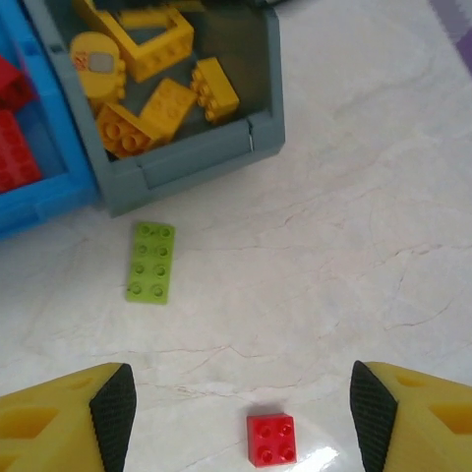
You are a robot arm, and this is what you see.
Q: Along the gripper's forward direction, how far do the fingertips have left to the red lego @ column 1, row 142?
[A] 22.5 cm [B] 48.5 cm [C] 104.4 cm
A: A
Q: Left of the end effector or right of it, where's the red lego @ column 1, row 142?
[A] right [B] left
A: B
Q: From the camera's perspective on the wrist, up or down to point at the yellow brick @ column 217, row 97?
[A] up [B] down
A: A
